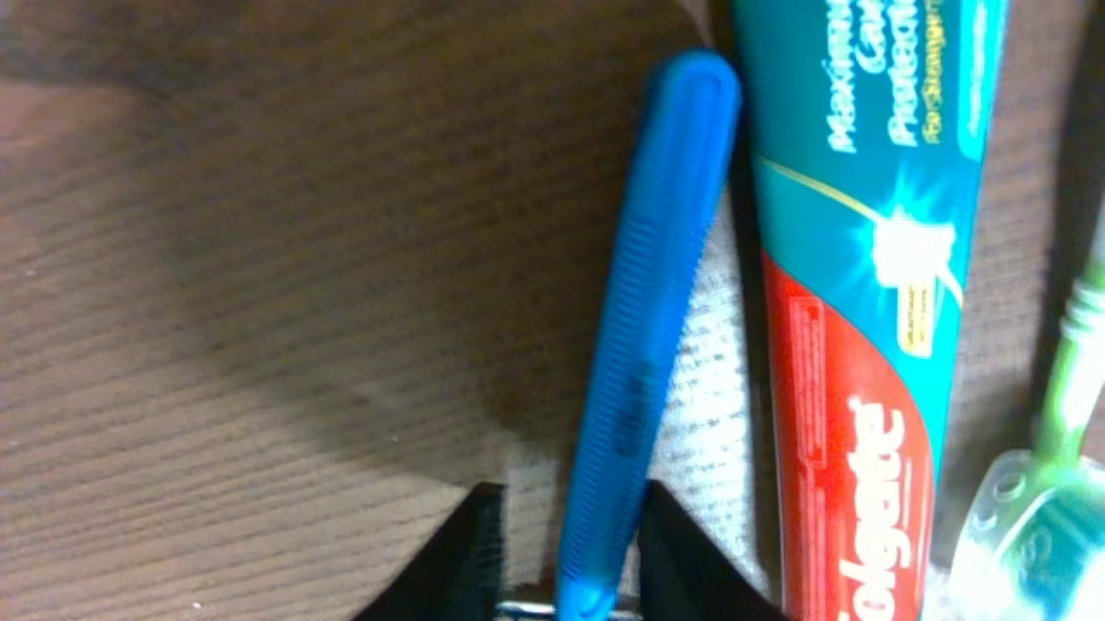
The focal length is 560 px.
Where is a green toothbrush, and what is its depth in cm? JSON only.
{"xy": [1054, 430], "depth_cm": 9.2}
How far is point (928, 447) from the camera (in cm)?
7.7
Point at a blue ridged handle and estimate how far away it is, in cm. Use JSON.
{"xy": [631, 345], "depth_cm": 7.5}
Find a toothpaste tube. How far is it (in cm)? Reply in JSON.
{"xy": [864, 311], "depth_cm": 7.0}
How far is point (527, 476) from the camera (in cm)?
10.2
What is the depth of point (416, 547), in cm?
10.9
